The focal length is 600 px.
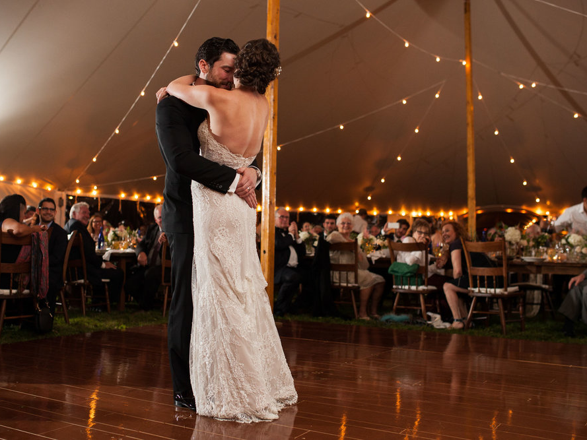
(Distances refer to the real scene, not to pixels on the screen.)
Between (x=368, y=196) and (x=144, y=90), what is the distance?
6.80 metres

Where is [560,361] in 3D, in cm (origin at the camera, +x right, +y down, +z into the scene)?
(172, 91, 385)

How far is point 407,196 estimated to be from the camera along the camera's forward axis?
14090 millimetres

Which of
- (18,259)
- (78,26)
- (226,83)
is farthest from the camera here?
(78,26)

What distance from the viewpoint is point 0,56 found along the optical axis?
22.3 feet

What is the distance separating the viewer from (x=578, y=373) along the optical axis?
11.3ft

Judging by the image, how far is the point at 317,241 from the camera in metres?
6.53

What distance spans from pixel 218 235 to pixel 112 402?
866mm

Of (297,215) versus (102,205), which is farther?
(297,215)

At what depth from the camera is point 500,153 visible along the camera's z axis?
1232 centimetres

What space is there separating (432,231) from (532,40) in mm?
3772

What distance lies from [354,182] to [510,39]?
4.56 metres

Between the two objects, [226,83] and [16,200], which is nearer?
[226,83]

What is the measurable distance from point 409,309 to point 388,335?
1797 millimetres

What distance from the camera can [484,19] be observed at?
9483mm

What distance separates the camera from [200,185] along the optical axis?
2.42 m

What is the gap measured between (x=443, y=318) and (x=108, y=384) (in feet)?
13.2

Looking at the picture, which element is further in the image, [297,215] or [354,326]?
[297,215]

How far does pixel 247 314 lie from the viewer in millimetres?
2430

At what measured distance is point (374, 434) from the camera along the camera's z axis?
215cm

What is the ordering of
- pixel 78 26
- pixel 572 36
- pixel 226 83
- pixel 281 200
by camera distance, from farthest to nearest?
pixel 281 200 > pixel 572 36 > pixel 78 26 > pixel 226 83

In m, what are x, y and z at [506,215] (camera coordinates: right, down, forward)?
(5.05, -0.11, 14.17)

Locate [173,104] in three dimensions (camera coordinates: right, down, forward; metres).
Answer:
(-0.49, -0.47, 2.41)
